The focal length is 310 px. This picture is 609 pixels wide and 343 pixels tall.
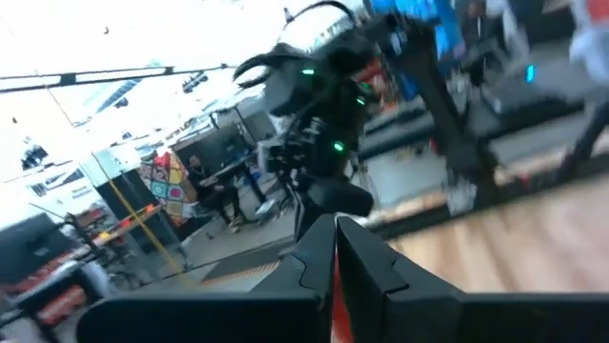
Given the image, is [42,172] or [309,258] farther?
[42,172]

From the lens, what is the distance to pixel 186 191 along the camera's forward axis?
5034 mm

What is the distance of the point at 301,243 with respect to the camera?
0.267 ft

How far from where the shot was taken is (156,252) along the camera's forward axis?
13.696 feet

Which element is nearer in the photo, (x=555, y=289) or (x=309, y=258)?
(x=309, y=258)

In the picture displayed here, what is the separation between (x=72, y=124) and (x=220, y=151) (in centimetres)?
221.8

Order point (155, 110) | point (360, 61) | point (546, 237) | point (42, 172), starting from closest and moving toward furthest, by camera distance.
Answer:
1. point (360, 61)
2. point (546, 237)
3. point (42, 172)
4. point (155, 110)

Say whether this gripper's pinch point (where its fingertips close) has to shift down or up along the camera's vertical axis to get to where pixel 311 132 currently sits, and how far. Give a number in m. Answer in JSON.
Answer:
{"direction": "up", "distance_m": 0.067}

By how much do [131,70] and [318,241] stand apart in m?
4.129

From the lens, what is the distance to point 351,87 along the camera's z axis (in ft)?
1.165

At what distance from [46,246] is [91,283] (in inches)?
19.45

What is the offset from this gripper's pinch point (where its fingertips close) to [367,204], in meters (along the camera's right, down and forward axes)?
(0.052, 0.012, 0.207)

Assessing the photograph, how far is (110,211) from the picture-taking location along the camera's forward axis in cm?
443.4

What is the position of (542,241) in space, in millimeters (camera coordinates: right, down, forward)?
(391, 112, 506)

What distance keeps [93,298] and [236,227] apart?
225.0 centimetres

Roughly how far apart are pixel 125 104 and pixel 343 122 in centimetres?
530.7

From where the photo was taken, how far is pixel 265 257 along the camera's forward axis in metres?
3.271

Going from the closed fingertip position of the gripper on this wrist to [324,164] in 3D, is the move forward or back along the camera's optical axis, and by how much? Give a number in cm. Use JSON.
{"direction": "forward", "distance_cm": 25.0}

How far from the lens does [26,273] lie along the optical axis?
242.9cm

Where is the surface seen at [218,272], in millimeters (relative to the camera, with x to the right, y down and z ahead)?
(-1019, 1130, 3525)

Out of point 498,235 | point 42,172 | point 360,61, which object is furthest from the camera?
point 42,172

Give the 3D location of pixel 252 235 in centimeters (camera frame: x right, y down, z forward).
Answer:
(-73.3, 82.5, 414.1)

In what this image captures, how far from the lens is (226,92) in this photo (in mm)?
5338

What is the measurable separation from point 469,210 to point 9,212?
5.162 metres

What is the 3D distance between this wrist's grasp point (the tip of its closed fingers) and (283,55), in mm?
258

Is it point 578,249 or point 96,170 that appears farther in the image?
point 96,170

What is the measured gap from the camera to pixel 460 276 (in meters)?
0.529
